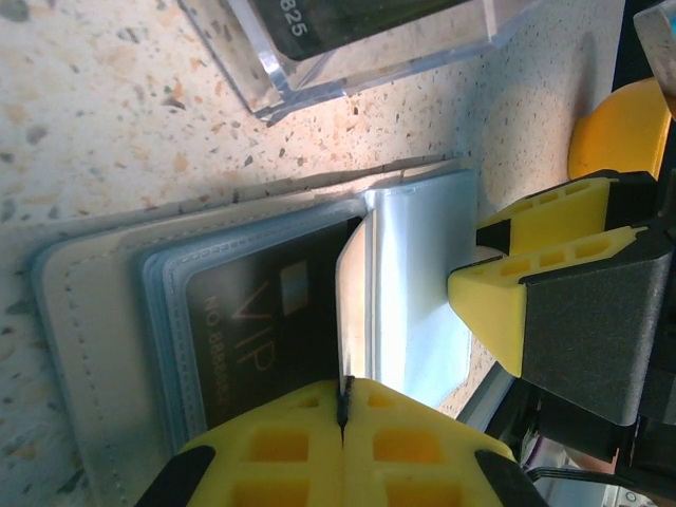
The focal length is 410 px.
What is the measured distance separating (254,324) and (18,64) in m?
0.061

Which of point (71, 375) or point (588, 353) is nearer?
point (71, 375)

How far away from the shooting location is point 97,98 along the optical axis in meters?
0.064

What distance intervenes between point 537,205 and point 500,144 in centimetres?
4.4

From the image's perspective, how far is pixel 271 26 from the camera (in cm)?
7.7

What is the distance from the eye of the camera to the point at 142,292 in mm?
74

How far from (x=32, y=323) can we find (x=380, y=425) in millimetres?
58

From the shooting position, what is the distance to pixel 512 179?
23.3cm

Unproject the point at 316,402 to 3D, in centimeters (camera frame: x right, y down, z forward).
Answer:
(-0.4, 2.9, 7.9)

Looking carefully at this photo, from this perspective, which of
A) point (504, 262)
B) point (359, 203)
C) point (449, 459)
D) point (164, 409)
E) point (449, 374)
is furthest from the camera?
point (449, 374)

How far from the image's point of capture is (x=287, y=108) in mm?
91

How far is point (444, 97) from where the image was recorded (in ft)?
0.501

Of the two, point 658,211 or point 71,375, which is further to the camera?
point 658,211

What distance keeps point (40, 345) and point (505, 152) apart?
214mm

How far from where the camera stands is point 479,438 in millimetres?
65

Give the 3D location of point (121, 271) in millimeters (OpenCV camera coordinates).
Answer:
(-38, 3, 71)

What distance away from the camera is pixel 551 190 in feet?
0.615

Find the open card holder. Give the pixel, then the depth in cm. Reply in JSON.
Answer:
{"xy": [95, 317], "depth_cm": 6.9}
